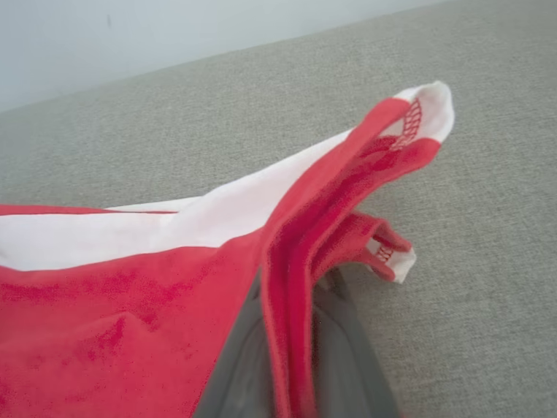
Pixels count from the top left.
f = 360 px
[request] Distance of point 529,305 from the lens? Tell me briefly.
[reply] In camera coordinates, point 529,305 has a depth of 13.3 centimetres.
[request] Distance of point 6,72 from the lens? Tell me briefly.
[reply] In camera coordinates, point 6,72 has a depth of 49.0 centimetres.
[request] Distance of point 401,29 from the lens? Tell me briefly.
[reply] In camera coordinates, point 401,29 has a depth of 28.5 centimetres.
